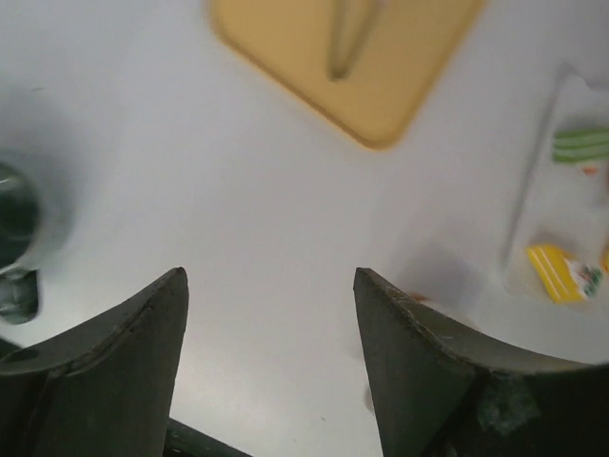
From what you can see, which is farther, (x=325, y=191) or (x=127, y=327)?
(x=325, y=191)

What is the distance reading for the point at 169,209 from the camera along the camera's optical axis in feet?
1.208

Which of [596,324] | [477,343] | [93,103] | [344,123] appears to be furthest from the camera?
[596,324]

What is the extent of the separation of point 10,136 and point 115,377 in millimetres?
339

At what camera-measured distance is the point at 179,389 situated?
390mm

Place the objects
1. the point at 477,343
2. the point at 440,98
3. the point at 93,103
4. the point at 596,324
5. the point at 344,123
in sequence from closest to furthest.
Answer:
the point at 477,343, the point at 93,103, the point at 344,123, the point at 440,98, the point at 596,324

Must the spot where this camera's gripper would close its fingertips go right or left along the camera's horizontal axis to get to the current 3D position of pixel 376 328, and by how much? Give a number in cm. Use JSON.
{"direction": "right", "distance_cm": 3.3}

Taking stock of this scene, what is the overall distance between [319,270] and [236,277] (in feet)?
0.278

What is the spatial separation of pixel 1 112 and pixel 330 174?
294mm

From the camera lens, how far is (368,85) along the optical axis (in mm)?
409

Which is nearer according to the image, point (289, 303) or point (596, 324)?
point (289, 303)

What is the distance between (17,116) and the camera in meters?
0.323

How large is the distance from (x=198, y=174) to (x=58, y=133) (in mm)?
123

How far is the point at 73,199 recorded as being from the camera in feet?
1.126

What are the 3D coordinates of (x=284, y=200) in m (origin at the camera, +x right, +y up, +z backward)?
(-0.021, 0.027, -0.399)

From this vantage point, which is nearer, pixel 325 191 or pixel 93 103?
pixel 93 103

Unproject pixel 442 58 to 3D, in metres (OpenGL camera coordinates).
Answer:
(0.140, 0.174, -0.427)

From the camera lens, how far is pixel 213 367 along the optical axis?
15.65 inches

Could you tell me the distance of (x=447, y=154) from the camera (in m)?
0.446

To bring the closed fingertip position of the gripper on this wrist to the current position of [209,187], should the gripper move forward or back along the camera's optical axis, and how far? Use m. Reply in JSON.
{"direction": "forward", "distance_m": 0.228}

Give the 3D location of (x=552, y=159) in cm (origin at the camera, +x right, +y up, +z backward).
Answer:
(27.8, 7.8, -47.8)

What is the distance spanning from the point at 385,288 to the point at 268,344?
1.025 feet

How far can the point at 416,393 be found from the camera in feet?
0.288

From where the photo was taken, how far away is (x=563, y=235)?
0.499 m

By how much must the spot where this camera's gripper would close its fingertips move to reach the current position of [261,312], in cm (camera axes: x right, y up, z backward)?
(-3.1, -6.6, -25.7)

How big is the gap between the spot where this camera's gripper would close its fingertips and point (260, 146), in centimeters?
25.8

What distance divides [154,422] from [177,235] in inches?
11.18
